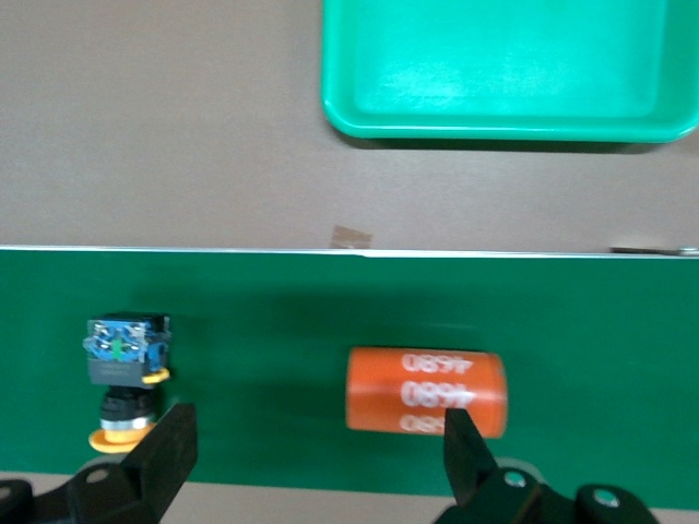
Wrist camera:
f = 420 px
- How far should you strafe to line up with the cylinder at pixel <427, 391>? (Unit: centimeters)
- Right by 4.8 centimeters
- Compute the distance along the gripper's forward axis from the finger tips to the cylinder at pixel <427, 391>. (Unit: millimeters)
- Roughly 43 millimeters
